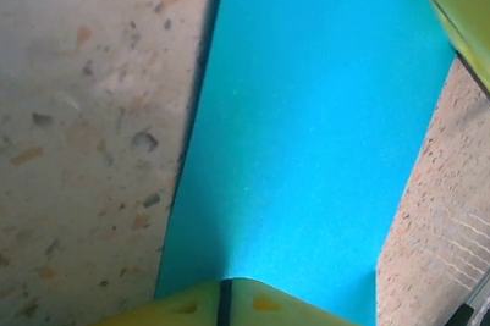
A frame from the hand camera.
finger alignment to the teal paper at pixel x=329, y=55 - 1.9 cm right / 4.6 cm up
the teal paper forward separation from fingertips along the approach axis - 1.3 cm
